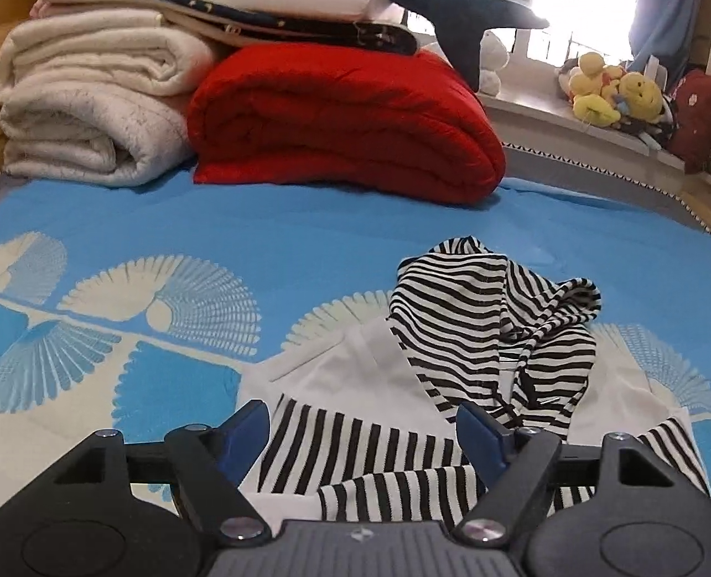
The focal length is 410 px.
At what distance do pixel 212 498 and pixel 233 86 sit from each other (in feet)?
2.16

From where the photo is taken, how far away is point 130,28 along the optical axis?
1.913ft

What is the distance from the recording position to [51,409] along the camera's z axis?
0.979 ft

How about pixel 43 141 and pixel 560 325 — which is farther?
pixel 43 141

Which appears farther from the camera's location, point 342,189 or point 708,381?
point 342,189

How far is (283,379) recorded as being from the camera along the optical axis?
36.0cm

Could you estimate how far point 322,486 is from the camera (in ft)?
0.93

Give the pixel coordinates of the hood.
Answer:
(489, 295)

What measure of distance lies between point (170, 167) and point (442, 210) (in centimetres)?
51.0

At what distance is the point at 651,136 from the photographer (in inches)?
40.16

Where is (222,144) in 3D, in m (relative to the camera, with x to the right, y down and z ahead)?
(-0.235, -0.254, 0.667)

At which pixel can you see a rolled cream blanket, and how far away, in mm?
(91, 101), 582 mm

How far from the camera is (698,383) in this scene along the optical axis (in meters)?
0.39

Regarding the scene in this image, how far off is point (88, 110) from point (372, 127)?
1.737ft

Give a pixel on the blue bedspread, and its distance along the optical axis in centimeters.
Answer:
(212, 229), 57.0 centimeters

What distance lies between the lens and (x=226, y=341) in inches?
15.71

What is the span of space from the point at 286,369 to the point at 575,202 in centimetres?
74.8

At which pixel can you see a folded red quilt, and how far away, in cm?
(345, 124), 62.1 cm

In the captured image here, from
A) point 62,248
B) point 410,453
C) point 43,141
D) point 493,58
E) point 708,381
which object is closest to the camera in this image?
point 410,453

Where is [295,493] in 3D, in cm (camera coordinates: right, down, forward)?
(-4.6, 15.3, 27.9)

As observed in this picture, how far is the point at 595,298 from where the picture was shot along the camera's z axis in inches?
16.89

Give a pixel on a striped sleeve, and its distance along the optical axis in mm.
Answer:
(367,450), 313 mm
